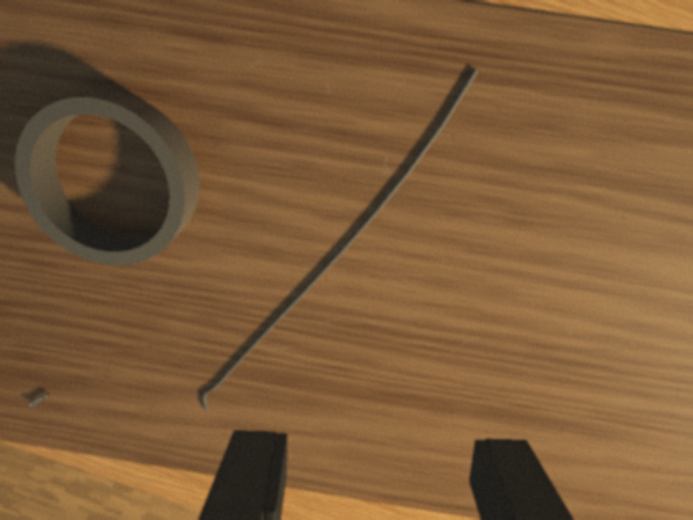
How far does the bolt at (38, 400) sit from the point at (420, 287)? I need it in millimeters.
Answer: 278 millimetres
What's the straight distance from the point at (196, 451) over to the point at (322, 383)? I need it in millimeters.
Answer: 114 millimetres
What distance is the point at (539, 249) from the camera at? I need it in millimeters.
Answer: 311 millimetres
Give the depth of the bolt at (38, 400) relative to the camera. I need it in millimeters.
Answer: 382 millimetres
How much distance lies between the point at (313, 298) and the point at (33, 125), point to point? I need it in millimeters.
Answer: 177 millimetres
